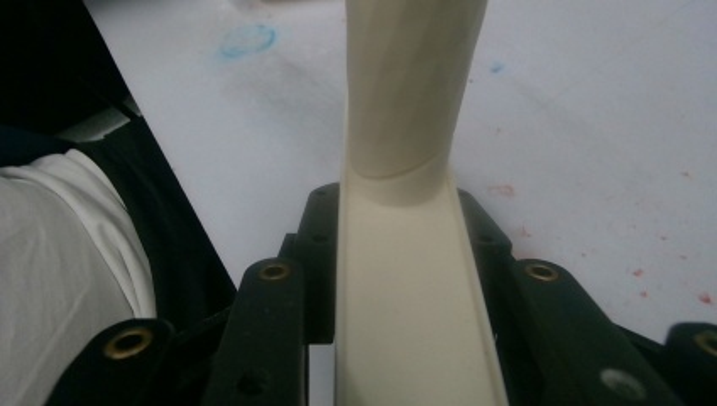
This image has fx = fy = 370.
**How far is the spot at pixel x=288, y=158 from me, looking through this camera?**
0.242 metres.

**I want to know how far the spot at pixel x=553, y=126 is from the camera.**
0.230 metres.

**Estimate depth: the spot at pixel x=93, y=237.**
0.247 metres.

